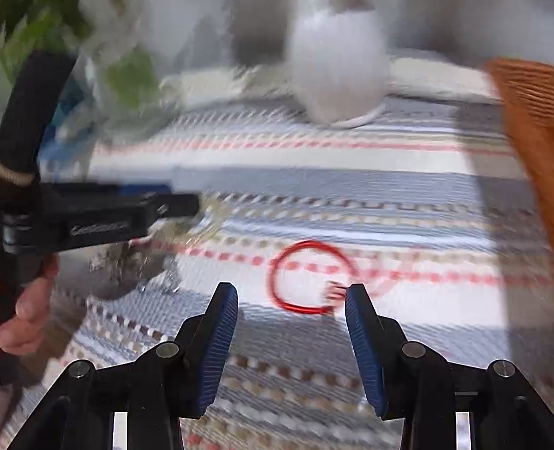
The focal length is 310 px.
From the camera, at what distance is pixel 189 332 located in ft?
0.298

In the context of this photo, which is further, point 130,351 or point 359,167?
point 359,167

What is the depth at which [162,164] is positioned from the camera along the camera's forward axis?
12.26 inches

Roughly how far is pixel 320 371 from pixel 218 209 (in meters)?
0.149

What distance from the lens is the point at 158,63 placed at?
0.335 meters

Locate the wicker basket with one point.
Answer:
(546, 189)

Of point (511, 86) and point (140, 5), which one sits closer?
point (511, 86)

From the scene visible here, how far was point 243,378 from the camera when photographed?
15.9 cm

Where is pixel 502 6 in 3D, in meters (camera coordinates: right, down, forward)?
(0.263, -0.256, 0.219)

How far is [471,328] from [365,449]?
8.7 cm

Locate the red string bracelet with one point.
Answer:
[308, 276]

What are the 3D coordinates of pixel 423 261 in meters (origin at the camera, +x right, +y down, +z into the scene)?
(0.091, 0.024, 0.176)

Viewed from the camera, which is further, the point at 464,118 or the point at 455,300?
the point at 464,118

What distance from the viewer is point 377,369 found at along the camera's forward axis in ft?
0.240

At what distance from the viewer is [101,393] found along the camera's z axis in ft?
0.217

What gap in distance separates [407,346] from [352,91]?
21.7 centimetres

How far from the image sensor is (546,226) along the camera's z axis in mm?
152

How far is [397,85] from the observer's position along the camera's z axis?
0.938 ft
